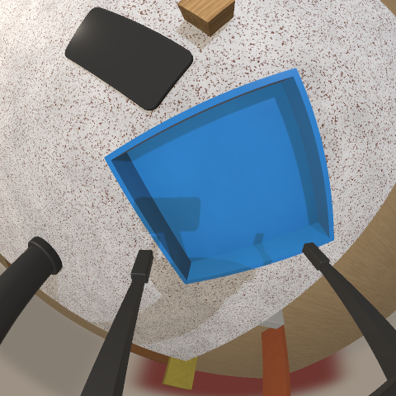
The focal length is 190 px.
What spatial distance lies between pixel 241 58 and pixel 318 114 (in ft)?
0.293

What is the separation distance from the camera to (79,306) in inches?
14.85

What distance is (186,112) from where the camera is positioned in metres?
0.130

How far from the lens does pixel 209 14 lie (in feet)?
0.313

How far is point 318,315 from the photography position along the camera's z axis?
1677mm

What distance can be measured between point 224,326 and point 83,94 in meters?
0.432

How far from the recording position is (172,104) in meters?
0.160

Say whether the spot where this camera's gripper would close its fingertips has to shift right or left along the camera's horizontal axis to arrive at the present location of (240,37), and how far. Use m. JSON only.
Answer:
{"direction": "right", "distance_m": 0.018}

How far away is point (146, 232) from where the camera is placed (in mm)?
227

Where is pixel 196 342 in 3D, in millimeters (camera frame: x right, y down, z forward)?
(2, 340, 359)

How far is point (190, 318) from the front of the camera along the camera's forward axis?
308mm

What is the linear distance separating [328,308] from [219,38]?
259.0cm

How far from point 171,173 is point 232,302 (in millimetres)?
224

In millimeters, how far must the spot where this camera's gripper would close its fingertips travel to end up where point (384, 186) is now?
227

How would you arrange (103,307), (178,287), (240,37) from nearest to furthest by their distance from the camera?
(240,37) → (178,287) → (103,307)

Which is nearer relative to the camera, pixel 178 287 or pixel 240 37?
pixel 240 37

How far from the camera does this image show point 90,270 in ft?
0.936

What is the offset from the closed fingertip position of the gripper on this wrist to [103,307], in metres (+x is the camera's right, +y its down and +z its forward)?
(-0.235, 0.217, 0.235)

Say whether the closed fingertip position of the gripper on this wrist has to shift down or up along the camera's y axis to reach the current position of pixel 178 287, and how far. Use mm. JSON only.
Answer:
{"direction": "down", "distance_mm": 103}

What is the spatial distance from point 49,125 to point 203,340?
0.500m

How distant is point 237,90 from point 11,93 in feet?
1.077

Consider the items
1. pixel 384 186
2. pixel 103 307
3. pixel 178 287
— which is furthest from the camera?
pixel 103 307

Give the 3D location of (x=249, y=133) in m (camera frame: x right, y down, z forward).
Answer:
(0.047, -0.058, 0.161)

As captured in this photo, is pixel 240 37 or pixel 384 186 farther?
pixel 384 186

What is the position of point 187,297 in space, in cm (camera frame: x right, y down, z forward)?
(-1.5, 15.9, 27.6)

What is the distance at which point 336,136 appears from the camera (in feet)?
0.493
